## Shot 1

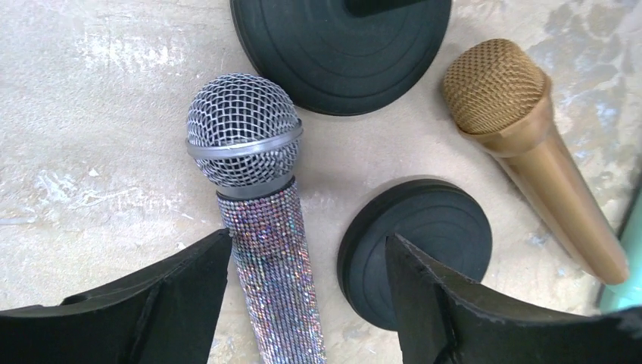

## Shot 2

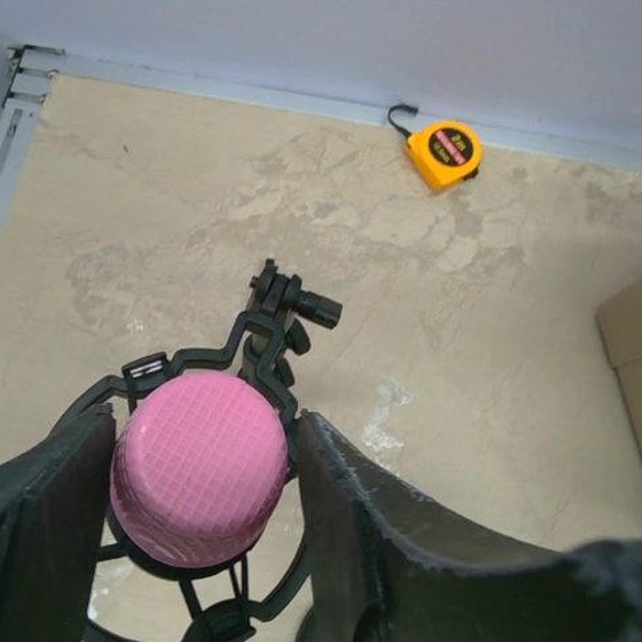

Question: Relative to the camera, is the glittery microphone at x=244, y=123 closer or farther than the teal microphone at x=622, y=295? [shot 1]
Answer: closer

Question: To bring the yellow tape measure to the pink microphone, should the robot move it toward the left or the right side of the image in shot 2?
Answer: left

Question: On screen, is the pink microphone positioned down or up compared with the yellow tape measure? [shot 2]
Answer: down

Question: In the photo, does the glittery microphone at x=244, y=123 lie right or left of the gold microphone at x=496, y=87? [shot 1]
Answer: left

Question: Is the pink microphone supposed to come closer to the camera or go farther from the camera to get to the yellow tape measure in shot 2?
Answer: farther

